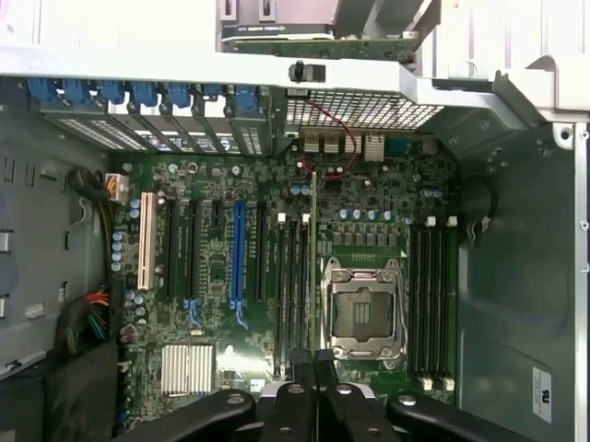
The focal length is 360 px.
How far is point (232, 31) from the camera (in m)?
0.285
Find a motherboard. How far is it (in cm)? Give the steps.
Position in the image: (251, 260)
Edges: (127, 291), (455, 270)
Apparent size = √((455 − 127)² + (291 − 270)²) = 329 px
Real size ≈ 30.5 cm
Distance from the camera = focal length × real size / apparent size = 360 × 30.5 / 329 = 33.4 cm
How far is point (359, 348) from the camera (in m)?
0.333
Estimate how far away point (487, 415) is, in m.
0.291
